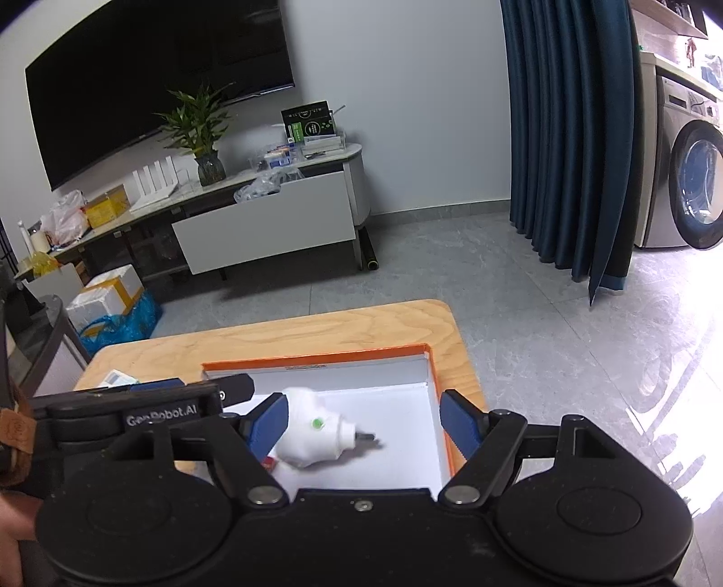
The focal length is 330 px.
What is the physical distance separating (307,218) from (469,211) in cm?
85.4

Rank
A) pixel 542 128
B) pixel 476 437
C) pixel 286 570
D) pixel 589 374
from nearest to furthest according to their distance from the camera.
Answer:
1. pixel 286 570
2. pixel 476 437
3. pixel 589 374
4. pixel 542 128

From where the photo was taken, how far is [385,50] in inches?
40.74

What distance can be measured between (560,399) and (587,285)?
538 millimetres

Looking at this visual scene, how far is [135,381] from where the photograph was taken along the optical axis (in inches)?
13.36

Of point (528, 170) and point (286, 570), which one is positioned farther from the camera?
point (528, 170)

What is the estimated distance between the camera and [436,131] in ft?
4.156

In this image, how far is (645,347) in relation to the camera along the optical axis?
2.386 feet

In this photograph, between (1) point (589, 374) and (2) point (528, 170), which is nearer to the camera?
(1) point (589, 374)

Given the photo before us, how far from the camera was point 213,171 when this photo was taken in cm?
109.8

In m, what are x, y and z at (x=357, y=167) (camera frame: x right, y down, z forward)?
(-0.018, -0.520, 1.103)

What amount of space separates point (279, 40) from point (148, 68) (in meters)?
0.568

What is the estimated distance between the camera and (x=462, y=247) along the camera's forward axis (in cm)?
131.9

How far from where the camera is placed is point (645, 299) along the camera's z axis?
2.889ft

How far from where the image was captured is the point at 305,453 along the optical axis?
242 millimetres

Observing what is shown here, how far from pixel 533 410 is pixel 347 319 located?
1.725 ft

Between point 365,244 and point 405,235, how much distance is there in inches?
8.52

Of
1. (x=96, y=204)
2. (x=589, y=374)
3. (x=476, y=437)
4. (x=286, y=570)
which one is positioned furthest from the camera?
(x=96, y=204)

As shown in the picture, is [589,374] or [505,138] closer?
[589,374]

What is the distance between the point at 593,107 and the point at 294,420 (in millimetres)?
1067

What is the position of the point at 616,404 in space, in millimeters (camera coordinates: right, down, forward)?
(612, 213, 625)

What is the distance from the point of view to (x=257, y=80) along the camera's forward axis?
1.032m

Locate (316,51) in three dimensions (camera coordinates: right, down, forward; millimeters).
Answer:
(-184, -1052, 1025)
